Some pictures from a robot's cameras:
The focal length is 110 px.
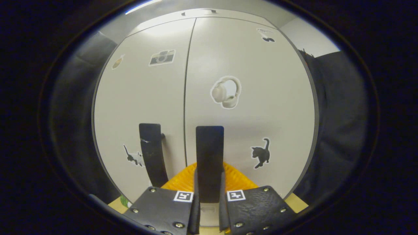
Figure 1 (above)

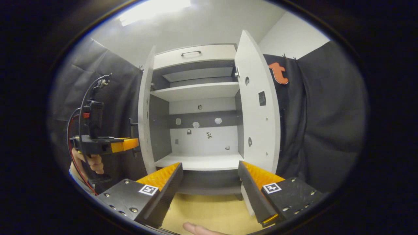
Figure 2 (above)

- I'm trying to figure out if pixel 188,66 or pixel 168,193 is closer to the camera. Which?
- pixel 168,193
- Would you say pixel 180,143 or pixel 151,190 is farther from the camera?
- pixel 180,143
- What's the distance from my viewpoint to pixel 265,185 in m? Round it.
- about 0.07 m
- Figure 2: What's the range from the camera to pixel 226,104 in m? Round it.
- about 0.70 m
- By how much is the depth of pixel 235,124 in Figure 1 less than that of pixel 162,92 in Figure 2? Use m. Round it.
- 0.33 m
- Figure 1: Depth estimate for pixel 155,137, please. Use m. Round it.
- about 0.11 m
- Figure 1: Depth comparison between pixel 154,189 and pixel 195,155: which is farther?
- pixel 195,155
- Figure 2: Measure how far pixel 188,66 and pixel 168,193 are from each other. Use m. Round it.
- about 0.59 m
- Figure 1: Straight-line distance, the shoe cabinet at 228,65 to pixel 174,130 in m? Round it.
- about 0.15 m
